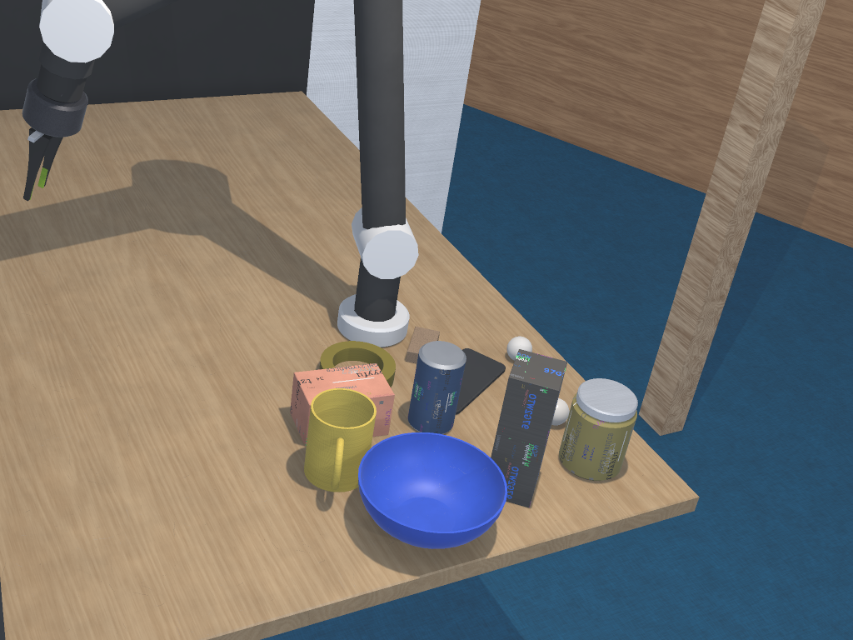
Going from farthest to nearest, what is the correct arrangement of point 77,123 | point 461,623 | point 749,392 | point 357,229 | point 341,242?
point 749,392 > point 461,623 > point 341,242 > point 357,229 > point 77,123

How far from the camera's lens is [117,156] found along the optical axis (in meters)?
2.188

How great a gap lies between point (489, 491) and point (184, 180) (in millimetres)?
983

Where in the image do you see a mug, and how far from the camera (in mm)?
(338, 444), 1423 mm

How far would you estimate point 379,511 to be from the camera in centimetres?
136.9

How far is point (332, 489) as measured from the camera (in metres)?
1.483

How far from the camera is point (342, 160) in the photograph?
7.589 ft

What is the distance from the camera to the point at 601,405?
1.527m

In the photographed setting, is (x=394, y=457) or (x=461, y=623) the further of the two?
(x=461, y=623)

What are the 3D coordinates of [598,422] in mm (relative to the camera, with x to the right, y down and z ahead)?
(229, 136, 1523)

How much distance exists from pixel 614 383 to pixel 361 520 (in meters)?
0.399

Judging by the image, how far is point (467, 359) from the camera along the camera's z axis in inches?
69.59

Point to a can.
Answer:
(436, 387)

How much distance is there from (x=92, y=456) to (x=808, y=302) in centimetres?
288.4

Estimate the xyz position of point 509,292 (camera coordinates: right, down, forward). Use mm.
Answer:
(259, -87, 3575)

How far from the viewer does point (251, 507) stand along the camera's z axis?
4.724 feet

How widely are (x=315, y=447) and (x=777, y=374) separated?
2.268 m

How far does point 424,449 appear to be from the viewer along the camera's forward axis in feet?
4.966

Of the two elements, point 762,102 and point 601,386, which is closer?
point 601,386
